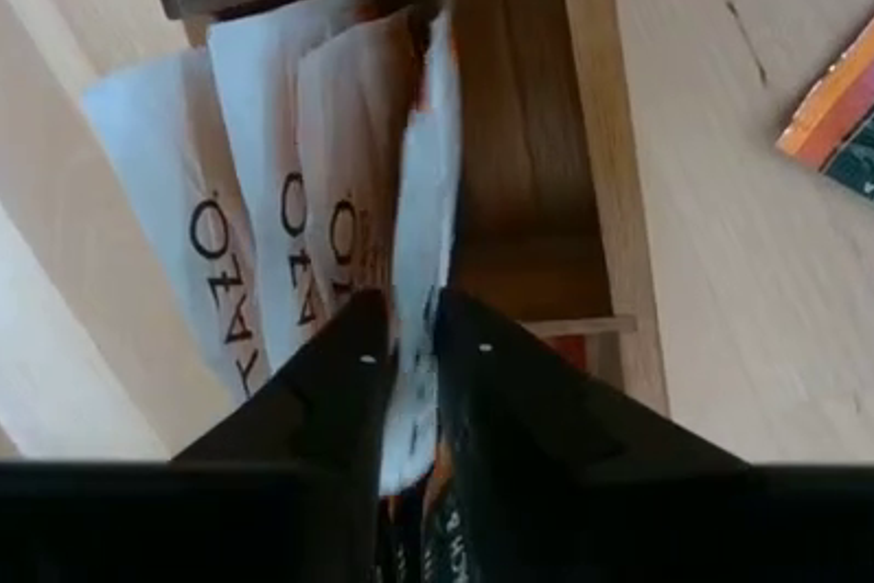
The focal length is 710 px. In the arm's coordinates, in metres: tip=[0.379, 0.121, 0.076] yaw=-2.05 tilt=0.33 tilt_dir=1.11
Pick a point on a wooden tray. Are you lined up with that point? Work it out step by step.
Wooden tray: at (553, 231)
Spot straight below the gripper: (492, 172)
Offset right in the image ~ 0.016 m
Offset up in the image ~ -0.014 m
Image right, in the arm's axes = (cos(yaw), sin(yaw)) = (cos(-2.05), sin(-2.05)) = (-0.461, -0.887)
Image up, in the arm's axes = (-sin(yaw), cos(yaw)) = (0.887, -0.461)
Move = offset right * image right + offset up * image up = 0.016 * (-0.461, -0.887) + (-0.014) * (0.887, -0.461) = (-0.020, -0.008) m
Goal = tip + move = (0.379, 0.121) + (-0.020, -0.008) = (0.359, 0.113) m
Distance to move = sqrt((-0.020)**2 + (-0.008)**2) = 0.022 m
Lined up (within 0.02 m)? 0.022 >= 0.02, so no
